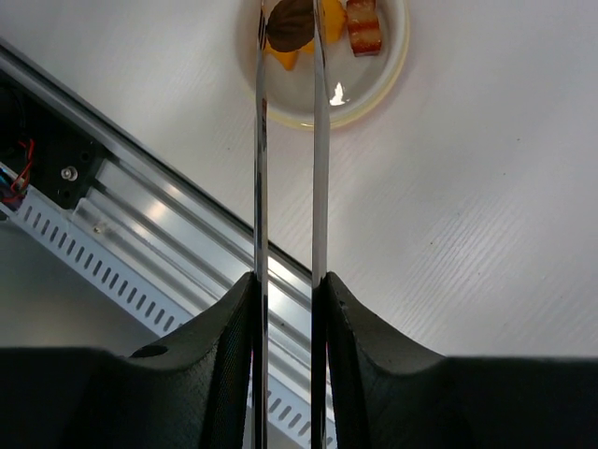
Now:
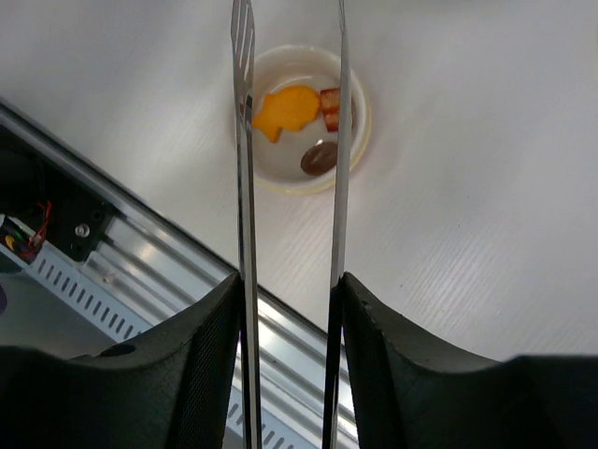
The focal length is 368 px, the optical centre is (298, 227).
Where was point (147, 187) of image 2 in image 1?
[141, 125]
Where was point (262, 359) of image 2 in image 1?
[271, 325]
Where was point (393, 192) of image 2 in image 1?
[428, 133]
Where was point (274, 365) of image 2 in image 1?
[282, 328]
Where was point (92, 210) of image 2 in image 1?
[80, 151]
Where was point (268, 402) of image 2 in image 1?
[276, 369]
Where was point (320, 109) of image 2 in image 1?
[345, 25]
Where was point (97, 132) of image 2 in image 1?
[84, 60]
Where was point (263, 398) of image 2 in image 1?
[272, 365]
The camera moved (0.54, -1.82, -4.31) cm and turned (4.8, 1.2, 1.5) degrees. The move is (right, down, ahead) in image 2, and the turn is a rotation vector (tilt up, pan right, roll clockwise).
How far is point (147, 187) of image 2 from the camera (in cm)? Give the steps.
Match in image 1: (141, 125)
Lens distortion: small
Corrected for the turn = (141, 125) rotated by (-4.8, -1.2, -1.5) degrees = (133, 161)
Disparity in y = 161 - 187 = -26 px
Pixels from centre = 161 - 227 = -66 px
Depth = (focal length * move down - pixels from centre * move ahead) / disparity = (368 * (-1.82) - (-66) * (-4.31)) / (-26) = (-669.76 - 284.46) / (-26) = -954.22 / (-26) = 36.7 cm
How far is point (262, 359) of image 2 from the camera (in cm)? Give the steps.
Match in image 1: (271, 325)
Lens distortion: small
Corrected for the turn = (271, 325) rotated by (-4.8, -1.2, -1.5) degrees = (265, 360)
Disparity in x = 265 - 262 = 3 px, too small to triangulate
Depth ≈ 35.1 cm
